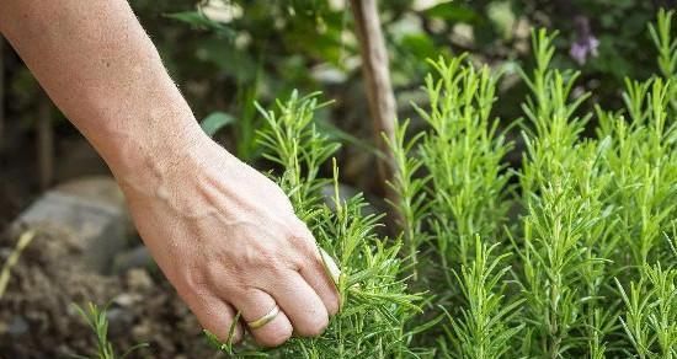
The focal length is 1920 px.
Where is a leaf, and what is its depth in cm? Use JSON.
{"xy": [200, 21], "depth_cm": 193.3}
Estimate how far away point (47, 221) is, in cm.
251.8
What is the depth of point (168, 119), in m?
1.479
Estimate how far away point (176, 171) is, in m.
1.471
